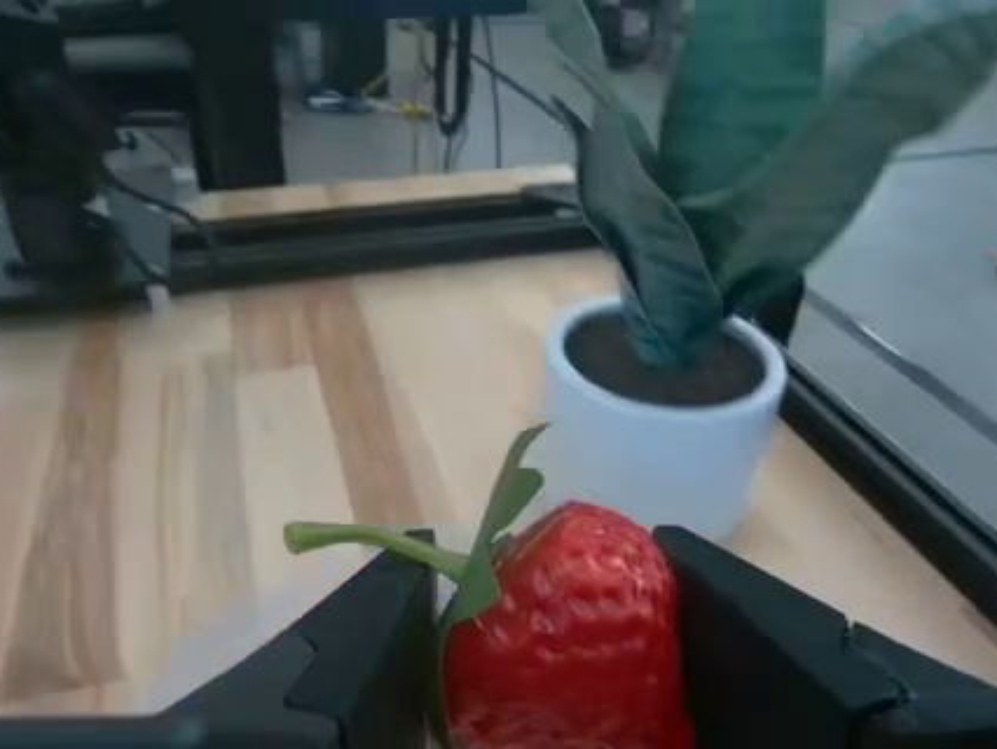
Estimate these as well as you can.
1. Is the green leaf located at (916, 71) the wrong answer to 'which is more to the left in this image, the green leaf or the red toy strawberry located at (560, 679)?'
yes
2. If the true camera distance of the green leaf were mistakenly recorded as the distance of the red toy strawberry located at (560, 679), would the recorded value for the red toy strawberry located at (560, 679) be too high or too low?
too high
3. Poking the green leaf so it drifts away from the red toy strawberry located at (560, 679): right or left side, as the camera sees it?
left
4. Suppose the picture is drawn on a screen starting at its bottom row. Which shows up first, the green leaf or the red toy strawberry located at (560, 679)?
the red toy strawberry
